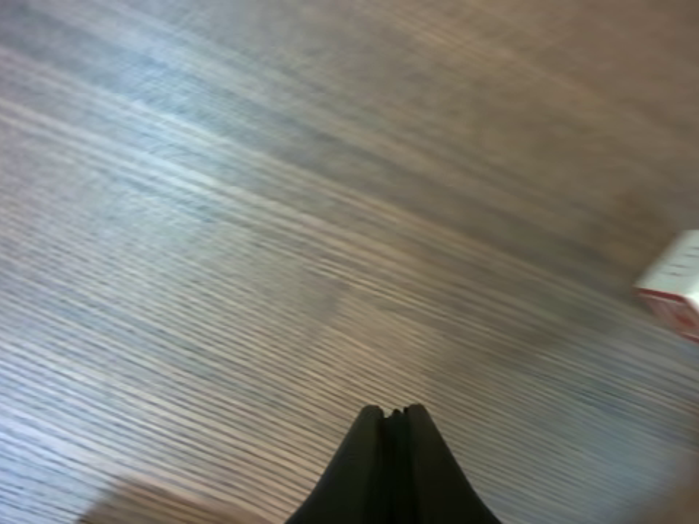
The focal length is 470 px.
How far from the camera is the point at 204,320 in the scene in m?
0.170

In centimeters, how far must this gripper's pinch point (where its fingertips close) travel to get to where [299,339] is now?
8.1

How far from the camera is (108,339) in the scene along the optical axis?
170 mm

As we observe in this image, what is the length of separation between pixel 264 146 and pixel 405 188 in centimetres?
5.1

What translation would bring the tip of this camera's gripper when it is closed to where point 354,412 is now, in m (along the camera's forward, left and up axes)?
(0.079, 0.007, -0.021)

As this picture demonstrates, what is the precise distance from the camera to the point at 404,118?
6.54 inches

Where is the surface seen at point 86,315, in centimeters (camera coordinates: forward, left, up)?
(16.9, 8.9, -1.8)

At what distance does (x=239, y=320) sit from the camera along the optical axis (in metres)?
0.170

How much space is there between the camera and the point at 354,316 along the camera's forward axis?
17.0cm

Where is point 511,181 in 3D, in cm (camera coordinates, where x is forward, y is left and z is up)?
(16.8, -5.9, 3.0)

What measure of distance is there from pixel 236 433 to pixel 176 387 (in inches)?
1.04

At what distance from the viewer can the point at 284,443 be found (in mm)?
174

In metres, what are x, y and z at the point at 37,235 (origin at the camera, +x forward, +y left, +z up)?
(0.167, 0.104, 0.009)

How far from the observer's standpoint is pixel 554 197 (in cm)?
16.8

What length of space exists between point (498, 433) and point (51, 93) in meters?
0.196

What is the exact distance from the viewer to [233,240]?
16.8 centimetres

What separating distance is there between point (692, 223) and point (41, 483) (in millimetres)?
256

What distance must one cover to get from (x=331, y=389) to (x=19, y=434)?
0.350 ft

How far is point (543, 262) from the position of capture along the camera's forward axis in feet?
0.558

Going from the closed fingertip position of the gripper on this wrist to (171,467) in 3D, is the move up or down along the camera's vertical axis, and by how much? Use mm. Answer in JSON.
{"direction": "down", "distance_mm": 39}

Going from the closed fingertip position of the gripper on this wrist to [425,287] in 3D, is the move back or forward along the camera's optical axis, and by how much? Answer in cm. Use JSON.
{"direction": "forward", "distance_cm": 7.5}

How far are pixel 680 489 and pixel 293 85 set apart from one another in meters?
0.217
